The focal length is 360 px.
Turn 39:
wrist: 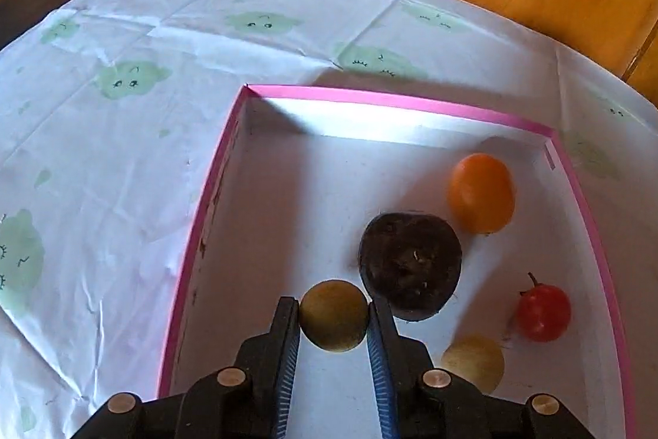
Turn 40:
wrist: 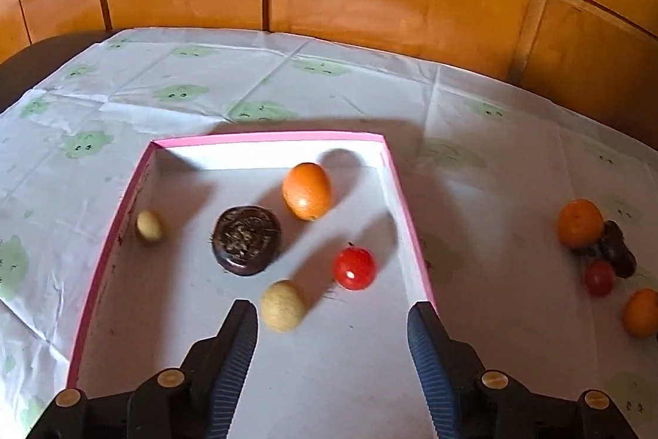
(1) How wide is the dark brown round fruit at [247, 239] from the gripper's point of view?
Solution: ~4.2 cm
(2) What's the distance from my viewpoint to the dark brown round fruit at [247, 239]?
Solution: ~20.4 cm
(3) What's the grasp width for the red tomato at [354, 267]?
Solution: ~2.6 cm
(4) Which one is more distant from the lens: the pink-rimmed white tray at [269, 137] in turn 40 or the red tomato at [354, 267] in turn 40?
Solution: The pink-rimmed white tray
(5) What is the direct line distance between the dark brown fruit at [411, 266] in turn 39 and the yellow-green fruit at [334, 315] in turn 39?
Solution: ~4.1 cm
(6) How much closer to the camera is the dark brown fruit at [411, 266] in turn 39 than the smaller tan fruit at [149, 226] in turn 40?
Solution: 8.4 cm
